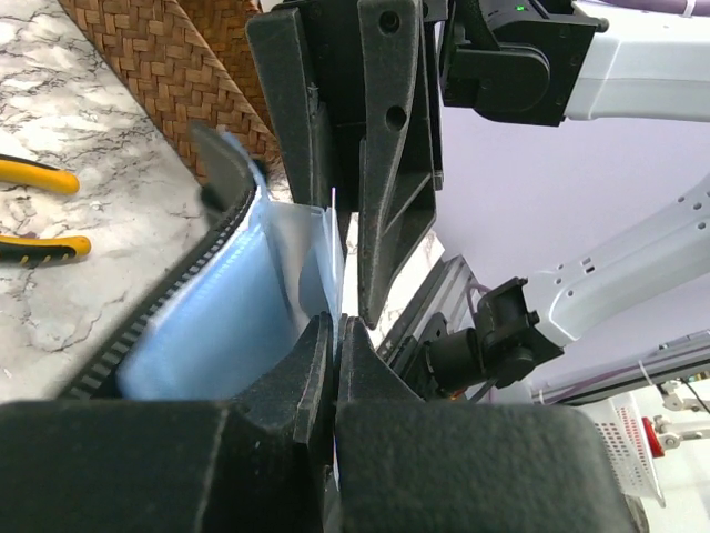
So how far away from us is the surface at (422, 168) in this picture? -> Estimated at 0.199 metres.
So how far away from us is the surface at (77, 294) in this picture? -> Estimated at 0.233 metres.
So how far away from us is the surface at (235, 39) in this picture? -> Estimated at 0.386 metres.
